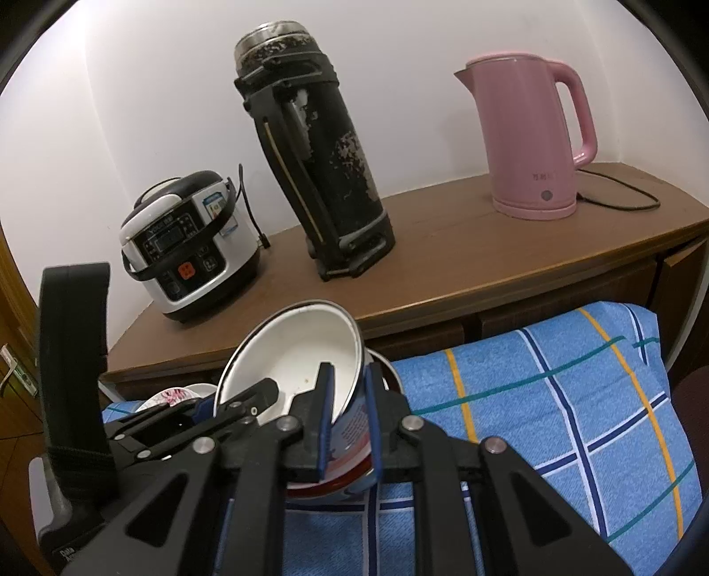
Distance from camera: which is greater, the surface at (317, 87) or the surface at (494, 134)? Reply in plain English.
That would be the surface at (494, 134).
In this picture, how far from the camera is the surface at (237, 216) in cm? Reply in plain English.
37.6 cm, roughly.
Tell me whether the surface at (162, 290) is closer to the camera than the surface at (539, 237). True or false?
false
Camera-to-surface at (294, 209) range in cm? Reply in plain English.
The surface at (294, 209) sits about 27.8 cm away.
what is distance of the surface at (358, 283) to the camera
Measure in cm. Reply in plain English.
About 30.5 cm.
